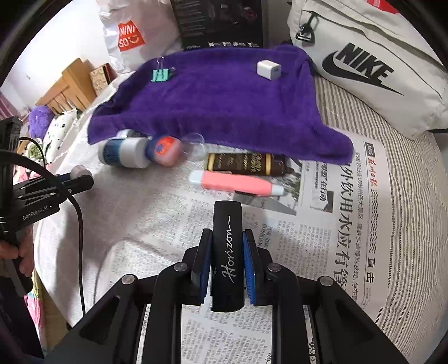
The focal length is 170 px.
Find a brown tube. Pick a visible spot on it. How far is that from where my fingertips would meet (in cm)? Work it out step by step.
Where the fingertips would meet: at (229, 237), depth ≈ 12.9 cm
Brown tube: at (238, 163), depth ≈ 16.3 cm
Forward = object depth − fingertip depth = 16.3 − 12.9 = 3.4 cm
Right of the fingertips ≈ 0.9 cm
Down from the fingertips ≈ -6.2 cm
Straight-line distance = √(forward² + right² + down²) = √(3.4² + 0.9² + (-6.2)²) = 7.1 cm
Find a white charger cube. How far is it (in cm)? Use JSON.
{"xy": [269, 70], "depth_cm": 21.0}
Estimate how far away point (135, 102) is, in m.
0.256
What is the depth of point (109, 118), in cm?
19.9
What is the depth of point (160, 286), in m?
0.061
